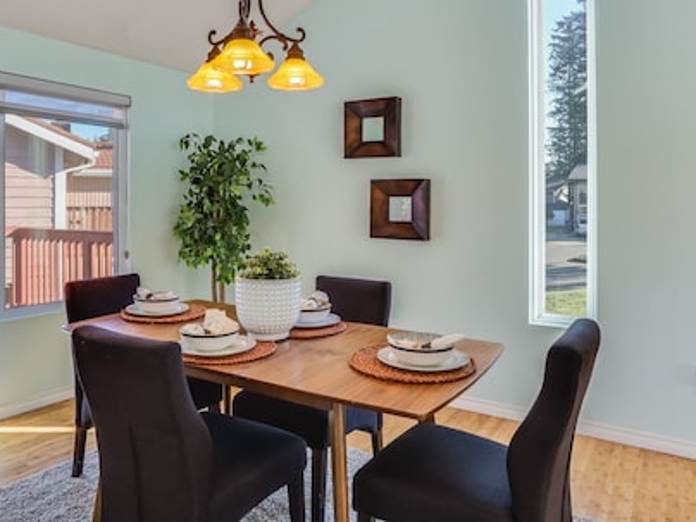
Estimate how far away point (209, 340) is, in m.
1.804
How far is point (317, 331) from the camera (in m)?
2.105
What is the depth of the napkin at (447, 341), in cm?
167.5
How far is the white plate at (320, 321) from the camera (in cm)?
217.8
